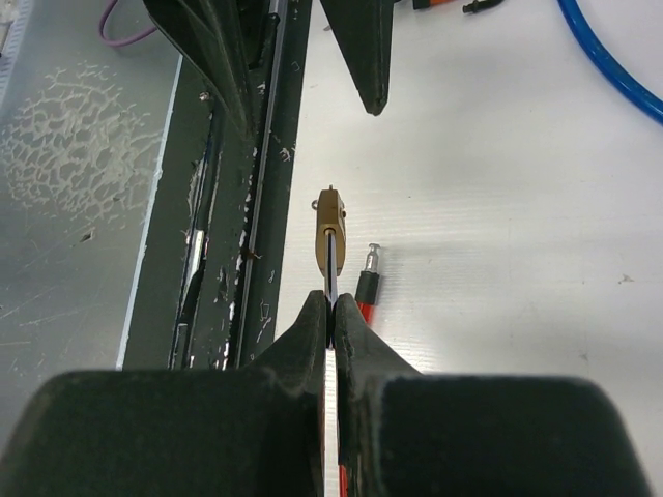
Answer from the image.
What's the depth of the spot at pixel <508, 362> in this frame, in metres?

Its depth is about 0.287 metres.

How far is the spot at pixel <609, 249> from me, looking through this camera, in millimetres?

Close to 283 millimetres.

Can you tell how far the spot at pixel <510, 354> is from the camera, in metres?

0.288 metres, roughly.

